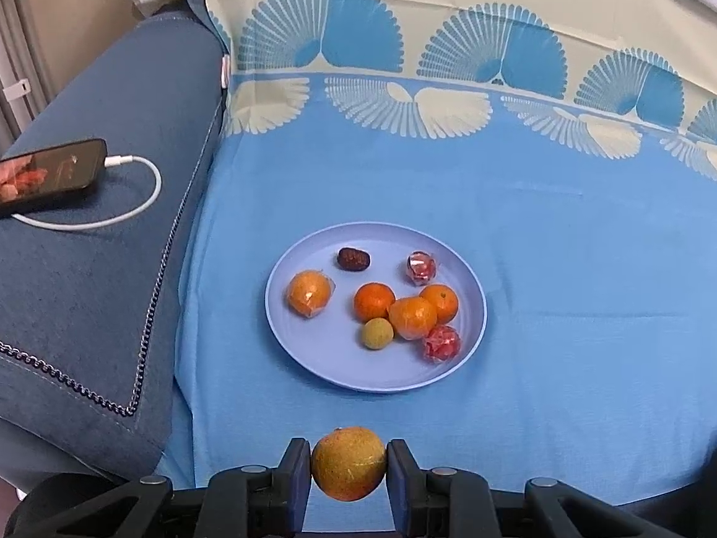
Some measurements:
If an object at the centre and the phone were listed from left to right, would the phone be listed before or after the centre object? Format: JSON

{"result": "before"}

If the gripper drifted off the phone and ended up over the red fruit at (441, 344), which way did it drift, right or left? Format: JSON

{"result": "right"}

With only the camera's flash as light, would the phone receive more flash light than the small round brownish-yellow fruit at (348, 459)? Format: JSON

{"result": "no"}

